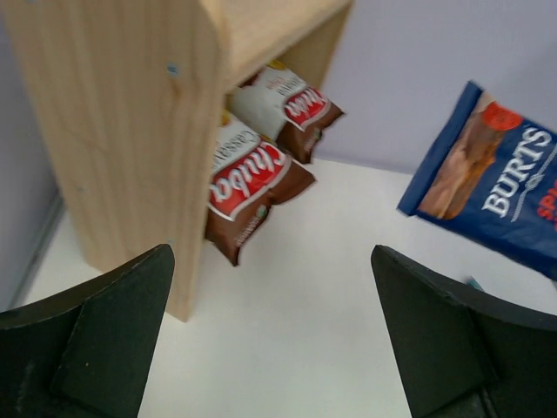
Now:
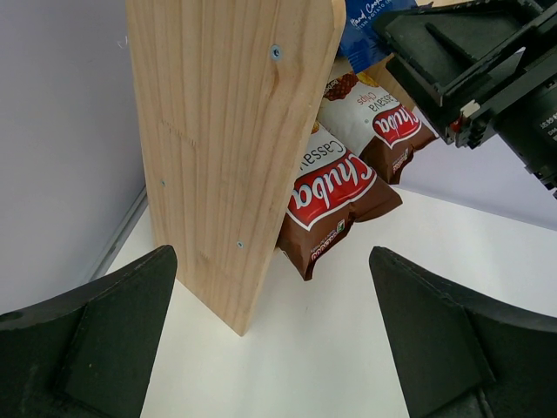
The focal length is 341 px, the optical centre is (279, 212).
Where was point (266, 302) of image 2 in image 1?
[205, 286]
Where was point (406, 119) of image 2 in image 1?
[313, 100]
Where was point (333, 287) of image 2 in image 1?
[267, 261]
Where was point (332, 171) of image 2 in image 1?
[246, 162]
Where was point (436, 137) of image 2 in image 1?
[343, 112]
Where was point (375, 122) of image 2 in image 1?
[284, 106]
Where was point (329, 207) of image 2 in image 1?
[248, 196]
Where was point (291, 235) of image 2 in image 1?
[216, 227]
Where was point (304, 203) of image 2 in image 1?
[223, 195]
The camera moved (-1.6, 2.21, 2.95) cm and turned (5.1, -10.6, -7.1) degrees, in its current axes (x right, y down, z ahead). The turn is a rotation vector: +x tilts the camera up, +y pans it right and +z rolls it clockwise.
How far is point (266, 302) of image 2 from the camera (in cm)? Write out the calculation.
Same point in image 1: (205, 286)
Lens distortion: small
Without the rotation = (205, 286) rotated by (-5.1, 10.6, 7.1) degrees = (258, 310)
Shift in x = 258 - 266 = -8 px, too small to triangulate
Depth by eye: about 56.9 cm
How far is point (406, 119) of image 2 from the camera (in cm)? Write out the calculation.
Same point in image 1: (313, 100)
Lens distortion: small
Without the rotation = (313, 100) rotated by (-5.1, 10.6, 7.1) degrees = (389, 138)
Shift in y = 138 - 119 = 19 px
Pixels from centre = 138 - 212 = -74 px
Depth = (focal length * move down - pixels from centre * move ahead) / shift = (341 * 2.21 - (-74) * 2.95) / 19 = (753.61 - (-218.3)) / 19 = 971.91 / 19 = 51.2 cm
